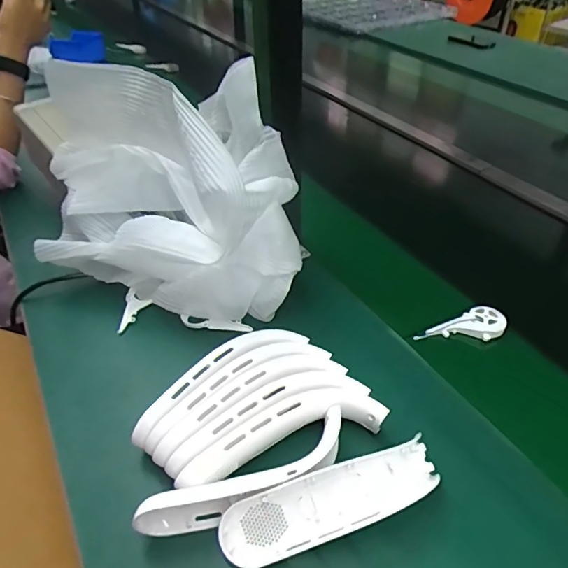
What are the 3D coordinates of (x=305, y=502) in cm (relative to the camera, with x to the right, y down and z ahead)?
(1.8, 18.6, 39.9)

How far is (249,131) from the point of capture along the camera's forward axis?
58.2 cm

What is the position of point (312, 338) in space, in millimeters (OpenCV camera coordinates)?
(31, 60, 523)

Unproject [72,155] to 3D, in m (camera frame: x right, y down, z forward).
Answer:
(-0.285, -0.173, 0.634)

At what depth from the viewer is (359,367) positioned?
497 millimetres

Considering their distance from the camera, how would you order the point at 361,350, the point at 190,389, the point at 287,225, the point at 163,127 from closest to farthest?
the point at 190,389, the point at 361,350, the point at 287,225, the point at 163,127

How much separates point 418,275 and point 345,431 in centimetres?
59.5

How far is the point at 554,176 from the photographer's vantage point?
133.6 cm

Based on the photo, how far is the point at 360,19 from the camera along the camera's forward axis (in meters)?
1.68

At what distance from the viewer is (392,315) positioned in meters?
1.00

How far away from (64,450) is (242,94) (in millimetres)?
451

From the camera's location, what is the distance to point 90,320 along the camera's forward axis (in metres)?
0.61

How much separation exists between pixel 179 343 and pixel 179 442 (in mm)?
183

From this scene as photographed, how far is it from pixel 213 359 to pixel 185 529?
157 mm

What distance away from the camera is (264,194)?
1.692 feet

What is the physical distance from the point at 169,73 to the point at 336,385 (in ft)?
3.87

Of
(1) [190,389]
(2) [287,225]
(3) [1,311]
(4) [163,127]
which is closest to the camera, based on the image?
(1) [190,389]

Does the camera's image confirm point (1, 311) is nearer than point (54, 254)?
No

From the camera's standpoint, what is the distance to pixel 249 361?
486 millimetres

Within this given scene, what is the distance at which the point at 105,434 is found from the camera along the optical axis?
49.7cm

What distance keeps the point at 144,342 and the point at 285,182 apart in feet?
0.87

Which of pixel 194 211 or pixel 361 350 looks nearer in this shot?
pixel 361 350

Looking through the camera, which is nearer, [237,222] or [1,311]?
[237,222]
